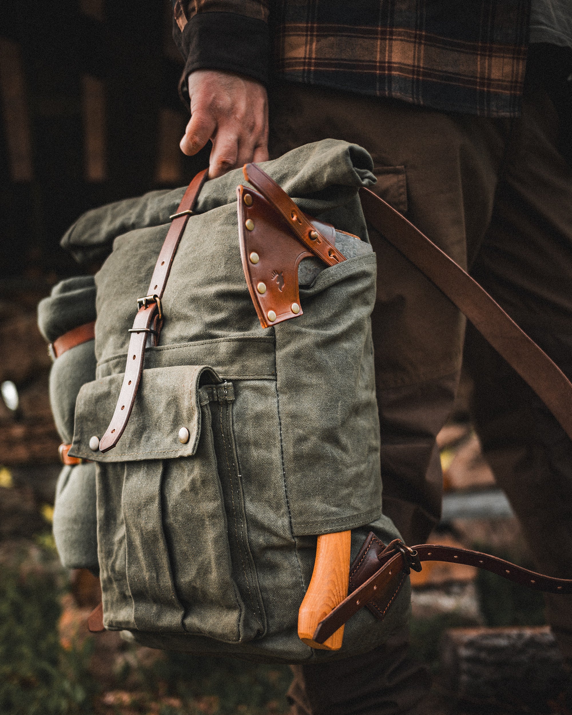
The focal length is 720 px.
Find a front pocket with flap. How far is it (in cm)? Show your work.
Pixel: (171, 507)
Opposite edges: (147, 369), (192, 631)
Span in the image = √((192 - 147)² + (631 - 369)²) = 266 px
Actual span ≈ 25.1 cm
Depth = focal length × actual span / span in the image = 720 × 25.1 / 266 = 67.9 cm
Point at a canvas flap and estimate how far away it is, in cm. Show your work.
Pixel: (148, 414)
Opposite edges: (73, 435), (231, 388)
Span in the image = √((231 - 73)² + (435 - 388)²) = 165 px
Actual span ≈ 15.9 cm
Depth = focal length × actual span / span in the image = 720 × 15.9 / 165 = 69.4 cm
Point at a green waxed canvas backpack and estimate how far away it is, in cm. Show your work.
Pixel: (237, 419)
Opposite edges: (216, 651), (241, 172)
Span in the image = √((241 - 216)² + (651 - 172)²) = 480 px
Actual span ≈ 45.5 cm
Depth = focal length × actual span / span in the image = 720 × 45.5 / 480 = 68.2 cm
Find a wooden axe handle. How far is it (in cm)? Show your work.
Pixel: (325, 588)
Opposite edges: (314, 647), (338, 531)
Span in the image = √((338 - 314)² + (647 - 531)²) = 118 px
Actual span ≈ 10.6 cm
Depth = focal length × actual span / span in the image = 720 × 10.6 / 118 = 64.7 cm
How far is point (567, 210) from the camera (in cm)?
84.7
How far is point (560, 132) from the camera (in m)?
0.826
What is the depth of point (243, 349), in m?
0.680
